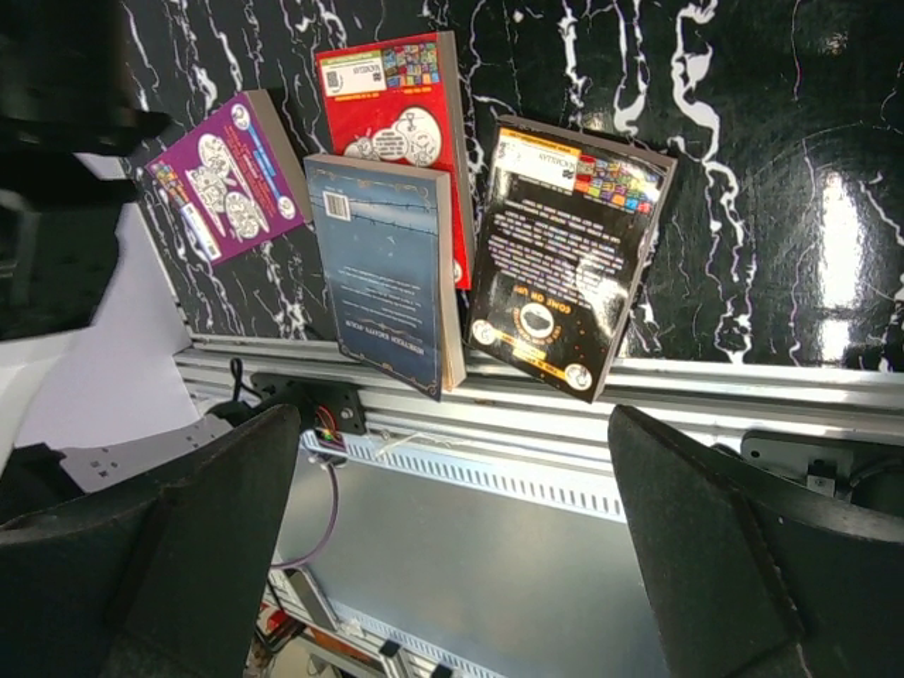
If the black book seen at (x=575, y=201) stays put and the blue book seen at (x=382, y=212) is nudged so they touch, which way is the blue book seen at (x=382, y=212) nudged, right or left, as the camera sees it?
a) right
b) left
a) right
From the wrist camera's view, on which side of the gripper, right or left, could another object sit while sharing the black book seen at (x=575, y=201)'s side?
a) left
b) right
b) right
